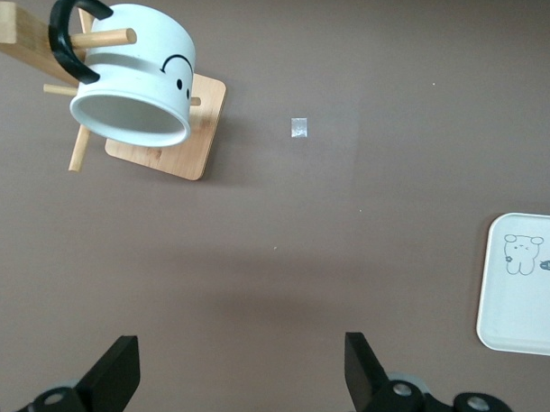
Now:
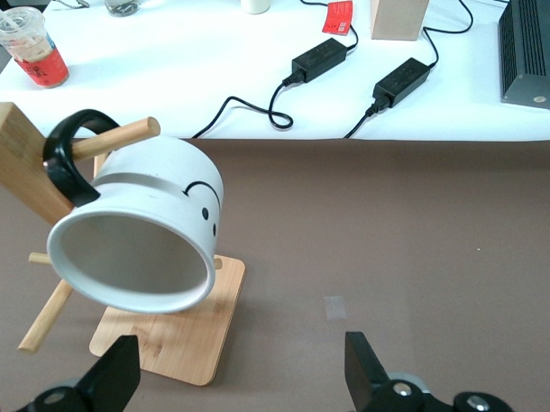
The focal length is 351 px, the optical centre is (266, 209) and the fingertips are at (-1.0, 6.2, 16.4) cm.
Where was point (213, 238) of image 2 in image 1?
[187, 101]
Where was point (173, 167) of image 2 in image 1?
[151, 45]
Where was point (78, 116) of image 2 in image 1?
[69, 2]
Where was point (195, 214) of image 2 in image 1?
[171, 87]
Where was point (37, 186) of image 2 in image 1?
[49, 63]
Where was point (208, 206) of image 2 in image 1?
[182, 77]
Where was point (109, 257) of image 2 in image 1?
[114, 113]
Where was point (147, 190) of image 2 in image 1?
[133, 72]
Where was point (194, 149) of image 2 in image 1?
[167, 19]
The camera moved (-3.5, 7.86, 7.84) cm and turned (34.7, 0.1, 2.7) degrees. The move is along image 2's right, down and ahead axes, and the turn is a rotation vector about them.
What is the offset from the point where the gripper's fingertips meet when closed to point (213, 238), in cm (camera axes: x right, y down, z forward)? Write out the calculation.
Same point in image 1: (187, 101)
Lens distortion: small
Corrected for the turn = (187, 101) rotated by (-34.7, -0.1, -2.7) degrees = (186, 324)
Disparity in y = 324 - 238 = 86 px
Pixels from centre = 324 - 209 = 115 px
Depth = (focal length * move down - pixels from centre * move ahead) / disparity = (351 * 7.86 - 115 * 7.84) / 86 = (2758.86 - 901.6) / 86 = 1857.26 / 86 = 21.6 cm
Right of the camera = (x - centre x) * depth / focal length = (213 - 266) * 21.6 / 351 = -3.3 cm
Down from the camera = (y - centre y) * depth / focal length = (238 - 209) * 21.6 / 351 = 1.8 cm
From the fingertips = (right, down, depth) - fingertips = (-3.3, 1.8, 21.6) - (-1.0, 6.2, 16.4) = (-2.3, -4.4, 5.2) cm
Between the fingers? no
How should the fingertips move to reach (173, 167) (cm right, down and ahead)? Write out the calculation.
Same point in image 1: (151, 45)
Lens distortion: small
Corrected for the turn = (151, 45) rotated by (-34.7, -0.1, -2.7) degrees = (157, 274)
Disparity in y = 274 - 167 = 107 px
Pixels from centre = 274 - 209 = 65 px
Depth = (focal length * move down - pixels from centre * move ahead) / disparity = (351 * 7.86 - 65 * 7.84) / 107 = (2758.86 - 509.6) / 107 = 2249.26 / 107 = 21.0 cm
Right of the camera = (x - centre x) * depth / focal length = (173 - 266) * 21.0 / 351 = -5.6 cm
Down from the camera = (y - centre y) * depth / focal length = (167 - 209) * 21.0 / 351 = -2.5 cm
From the fingertips = (right, down, depth) - fingertips = (-5.6, -2.5, 21.0) - (-1.0, 6.2, 16.4) = (-4.6, -8.7, 4.6) cm
Between the fingers? no
